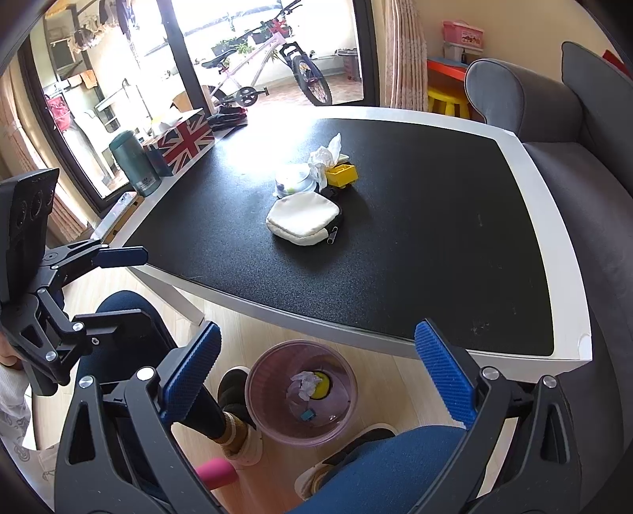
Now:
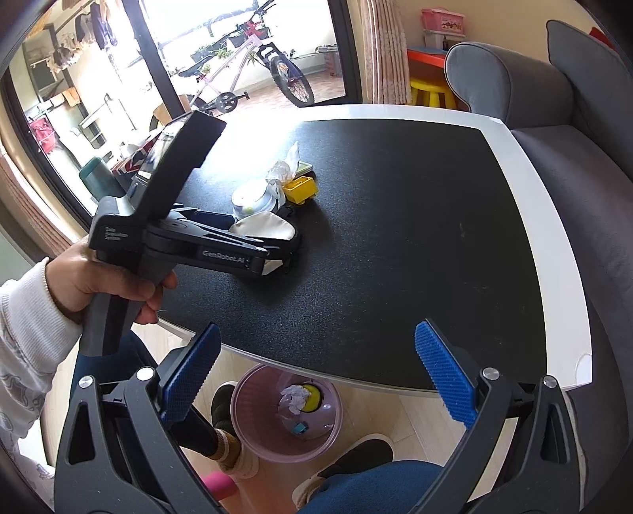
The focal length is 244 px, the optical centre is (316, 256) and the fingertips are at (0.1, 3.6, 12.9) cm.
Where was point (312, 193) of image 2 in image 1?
[353, 179]
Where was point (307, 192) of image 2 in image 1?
[349, 178]
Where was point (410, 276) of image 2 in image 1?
[436, 255]
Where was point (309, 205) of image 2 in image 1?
[348, 190]
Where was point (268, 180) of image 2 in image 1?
[311, 165]
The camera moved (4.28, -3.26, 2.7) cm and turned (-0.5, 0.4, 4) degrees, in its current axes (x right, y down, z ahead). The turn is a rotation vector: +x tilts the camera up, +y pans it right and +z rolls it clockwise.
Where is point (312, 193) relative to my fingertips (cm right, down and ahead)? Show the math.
In image 1: (353, 179)
Lens distortion: small
With the camera's turn undone = (353, 179) rotated by (0.5, -0.4, -4) degrees = (346, 174)
Shift in x = 346 - 312 = 34 px
Pixels from centre = 346 - 316 = 30 px
Depth = (focal length × move right - pixels from centre × move ahead) / shift = (244 × 4.28 - 30 × 2.7) / 34 = (1044.32 - 81) / 34 = 963.32 / 34 = 28.3 cm
Right of the camera ≈ -0.4 cm
Down from the camera ≈ -7.5 cm
Offset = (right, down, depth) - fingertips = (-0.4, -7.5, 28.3) - (0.1, 3.6, 12.9) = (-0.5, -11.1, 15.4) cm
Is that point where the fingertips would close? no
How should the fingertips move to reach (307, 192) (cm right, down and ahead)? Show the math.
In image 1: (349, 178)
Lens distortion: small
With the camera's turn undone = (349, 178) rotated by (0.5, -0.4, -4) degrees = (342, 174)
Shift in x = 342 - 307 = 35 px
Pixels from centre = 342 - 316 = 26 px
Depth = (focal length × move right - pixels from centre × move ahead) / shift = (244 × 4.28 - 26 × 2.7) / 35 = (1044.32 - 70.2) / 35 = 974.12 / 35 = 27.8 cm
Right of the camera ≈ -1.0 cm
Down from the camera ≈ -7.5 cm
Offset = (right, down, depth) - fingertips = (-1.0, -7.5, 27.8) - (0.1, 3.6, 12.9) = (-1.1, -11.1, 14.9) cm
Is that point where the fingertips would close? no
